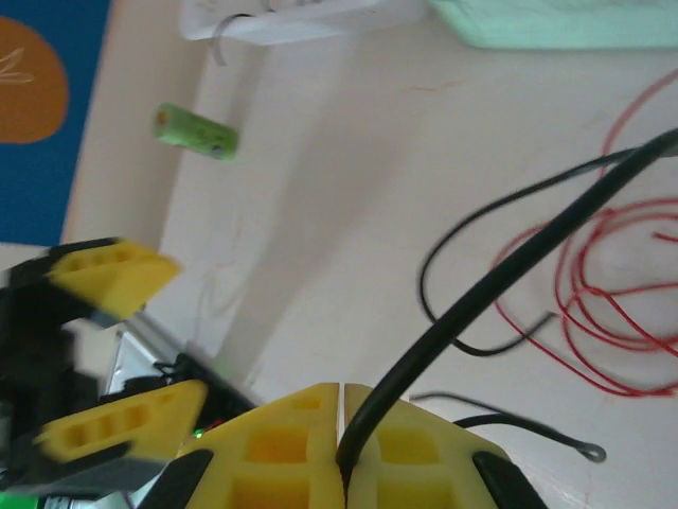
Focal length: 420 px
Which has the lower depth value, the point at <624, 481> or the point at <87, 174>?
Of the two, the point at <624, 481> and the point at <87, 174>, the one nearest the camera is the point at <624, 481>.

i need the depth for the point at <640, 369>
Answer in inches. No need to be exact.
Relative to the camera, the point at <640, 369> sits at a depth of 11in.

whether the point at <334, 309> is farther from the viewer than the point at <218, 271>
no

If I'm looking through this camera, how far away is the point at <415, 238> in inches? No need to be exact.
In this image, the depth of the point at <415, 238> is roughly 16in.

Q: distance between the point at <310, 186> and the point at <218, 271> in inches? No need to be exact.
The direct distance between the point at <310, 186> and the point at <218, 271> works out to 8in.

